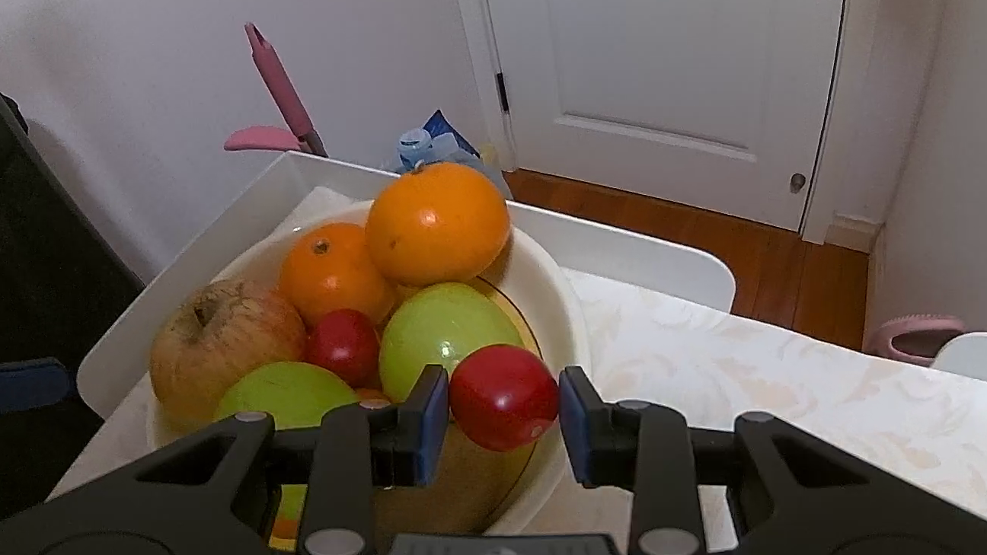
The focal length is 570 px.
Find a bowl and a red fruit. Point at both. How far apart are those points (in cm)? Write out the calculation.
Bowl: pixel (481, 489), depth ≈ 18.1 cm
Red fruit: pixel (502, 393), depth ≈ 13.6 cm
Offset in the image plane ≈ 4.7 cm
Depth offset = 18.1 - 13.6 = 4.5 cm
Straight-line distance = √(offset in the image plane² + depth offset²) = √(4.7² + 4.5²) = 6.5 cm
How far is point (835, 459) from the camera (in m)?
0.070
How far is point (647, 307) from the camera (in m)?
0.254
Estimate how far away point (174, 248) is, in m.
0.754
